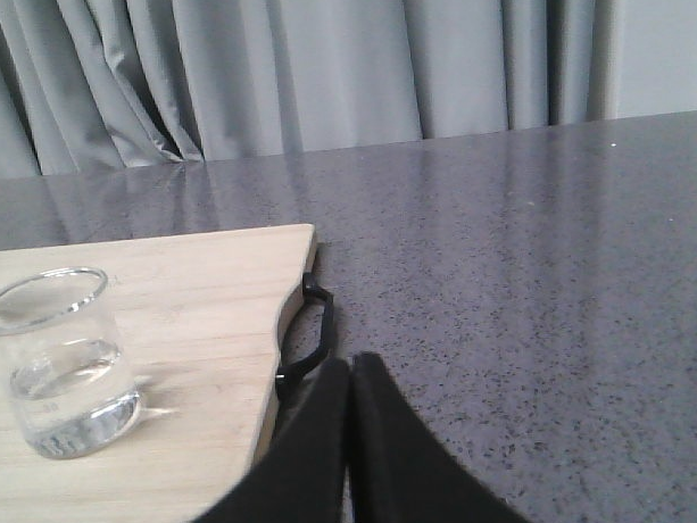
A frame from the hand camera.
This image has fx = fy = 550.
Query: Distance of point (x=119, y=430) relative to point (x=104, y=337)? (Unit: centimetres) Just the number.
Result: 3.9
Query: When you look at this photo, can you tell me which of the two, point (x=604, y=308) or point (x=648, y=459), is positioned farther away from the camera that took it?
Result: point (x=604, y=308)
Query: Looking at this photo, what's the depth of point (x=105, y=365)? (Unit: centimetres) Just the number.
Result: 22.6
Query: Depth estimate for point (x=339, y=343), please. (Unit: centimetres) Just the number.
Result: 30.3
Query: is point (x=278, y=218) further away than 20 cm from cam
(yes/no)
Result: Yes
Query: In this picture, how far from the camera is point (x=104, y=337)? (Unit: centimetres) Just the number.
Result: 22.6
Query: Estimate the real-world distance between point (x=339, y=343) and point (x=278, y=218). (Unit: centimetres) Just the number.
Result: 22.8
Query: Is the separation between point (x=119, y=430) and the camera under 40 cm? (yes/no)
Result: Yes
